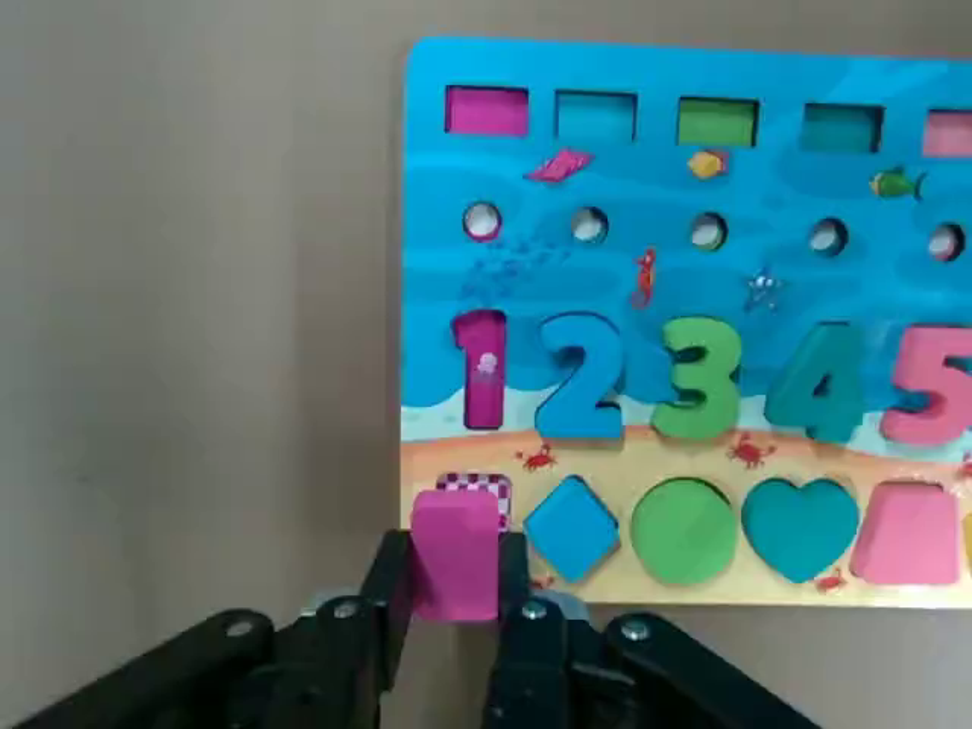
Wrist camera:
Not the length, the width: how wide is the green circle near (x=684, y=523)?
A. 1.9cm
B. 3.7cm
B. 3.7cm

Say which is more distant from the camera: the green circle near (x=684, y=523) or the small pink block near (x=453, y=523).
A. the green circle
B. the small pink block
A. the green circle

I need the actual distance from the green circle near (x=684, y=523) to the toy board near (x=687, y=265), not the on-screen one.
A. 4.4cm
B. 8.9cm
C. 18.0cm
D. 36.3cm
B. 8.9cm

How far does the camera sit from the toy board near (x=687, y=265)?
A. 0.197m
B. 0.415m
A. 0.197m

